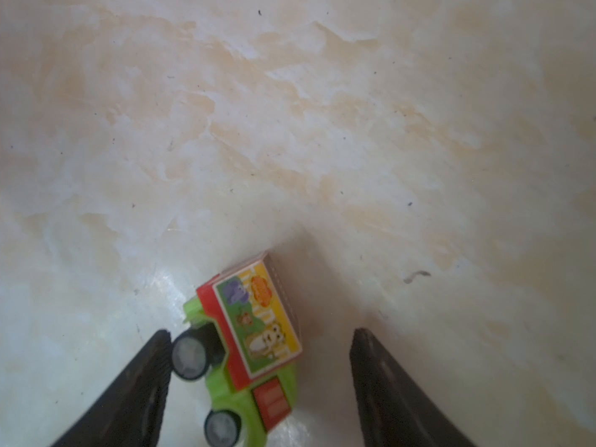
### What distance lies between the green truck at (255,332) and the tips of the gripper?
Around 1.2 centimetres, I'd say.

